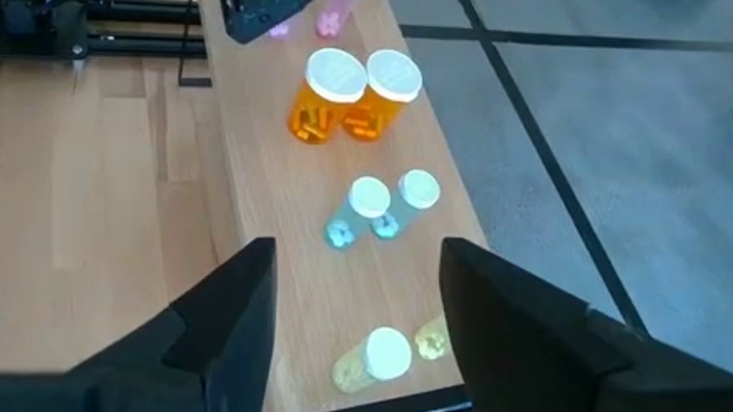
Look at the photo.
Q: If someone viewed this photo upside down, would the yellowish bottle at x=374, y=362 look lower than the orange bottle at x=333, y=85 to them?
A: No.
Q: Which of the orange bottle at x=333, y=85 or the yellowish bottle at x=374, y=362 has the larger y coordinate if y increases upward in the image?
A: The orange bottle.
